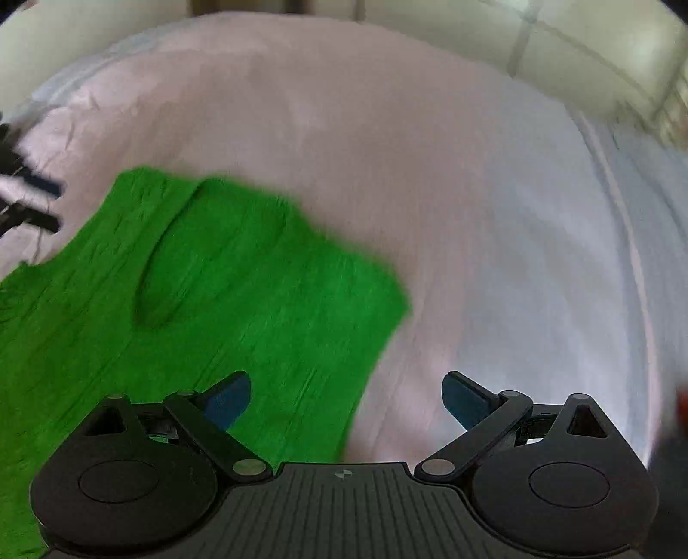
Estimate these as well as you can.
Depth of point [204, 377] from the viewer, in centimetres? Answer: 17 centimetres
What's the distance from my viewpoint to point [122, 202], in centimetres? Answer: 24 centimetres
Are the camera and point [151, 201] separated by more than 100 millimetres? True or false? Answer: true
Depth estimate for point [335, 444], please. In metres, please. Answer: 0.16 metres
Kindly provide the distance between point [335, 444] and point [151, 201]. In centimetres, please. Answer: 25 centimetres
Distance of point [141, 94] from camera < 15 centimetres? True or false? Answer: false
